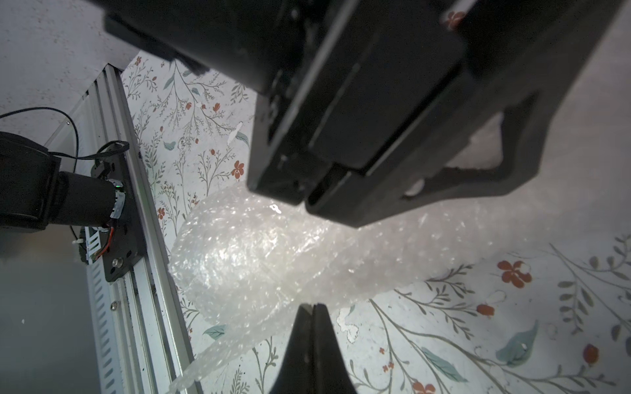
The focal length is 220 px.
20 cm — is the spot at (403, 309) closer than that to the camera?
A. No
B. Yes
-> B. Yes
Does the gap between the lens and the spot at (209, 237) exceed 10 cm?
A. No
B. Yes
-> B. Yes
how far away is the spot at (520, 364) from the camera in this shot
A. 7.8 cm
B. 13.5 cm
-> B. 13.5 cm
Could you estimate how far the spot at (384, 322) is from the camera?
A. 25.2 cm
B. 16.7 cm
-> B. 16.7 cm
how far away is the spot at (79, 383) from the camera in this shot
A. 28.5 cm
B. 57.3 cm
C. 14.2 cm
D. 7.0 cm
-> A. 28.5 cm
